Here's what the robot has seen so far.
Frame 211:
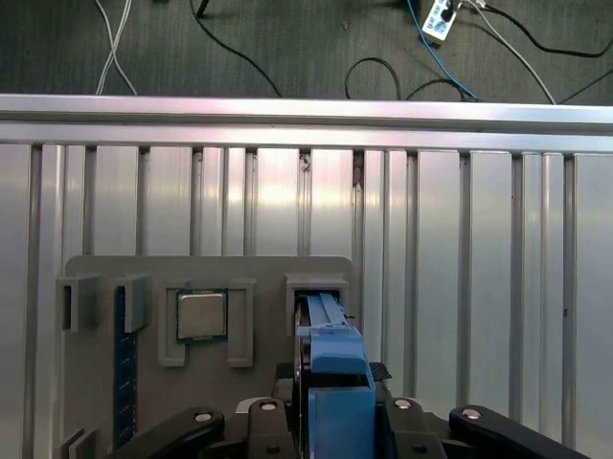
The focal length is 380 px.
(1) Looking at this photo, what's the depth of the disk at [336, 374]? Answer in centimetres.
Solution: Around 12.6 centimeters.
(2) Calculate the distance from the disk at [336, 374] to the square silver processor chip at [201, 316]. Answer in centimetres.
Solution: Around 16.0 centimeters.
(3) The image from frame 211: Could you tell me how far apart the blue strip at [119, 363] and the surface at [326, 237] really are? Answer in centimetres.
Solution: Around 16.5 centimeters.
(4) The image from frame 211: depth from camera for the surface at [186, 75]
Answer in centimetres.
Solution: Around 112.7 centimeters.
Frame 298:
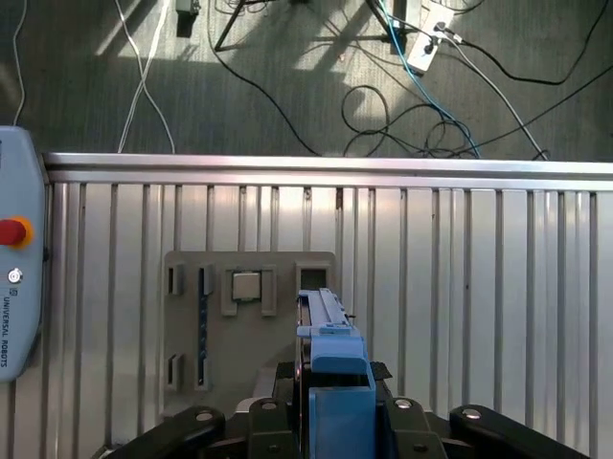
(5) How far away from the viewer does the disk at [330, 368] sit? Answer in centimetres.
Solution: Around 12.2 centimeters.
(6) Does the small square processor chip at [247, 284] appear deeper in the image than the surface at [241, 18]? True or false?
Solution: False.
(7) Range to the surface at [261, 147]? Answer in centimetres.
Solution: Around 131.8 centimeters.
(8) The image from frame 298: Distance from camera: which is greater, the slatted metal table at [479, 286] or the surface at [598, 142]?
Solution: The surface at [598, 142].
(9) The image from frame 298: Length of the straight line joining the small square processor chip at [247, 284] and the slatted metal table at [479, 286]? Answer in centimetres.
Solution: Around 28.6 centimeters.
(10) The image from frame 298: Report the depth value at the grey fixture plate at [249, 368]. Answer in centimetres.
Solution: Around 45.6 centimeters.
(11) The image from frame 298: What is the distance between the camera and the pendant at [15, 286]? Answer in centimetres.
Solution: Around 43.2 centimeters.
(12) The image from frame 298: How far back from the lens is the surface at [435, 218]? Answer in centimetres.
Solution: Around 47.7 centimeters.
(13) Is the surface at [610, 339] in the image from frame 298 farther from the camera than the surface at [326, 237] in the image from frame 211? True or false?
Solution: True.
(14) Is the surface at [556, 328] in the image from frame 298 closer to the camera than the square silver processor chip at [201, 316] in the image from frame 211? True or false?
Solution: False.
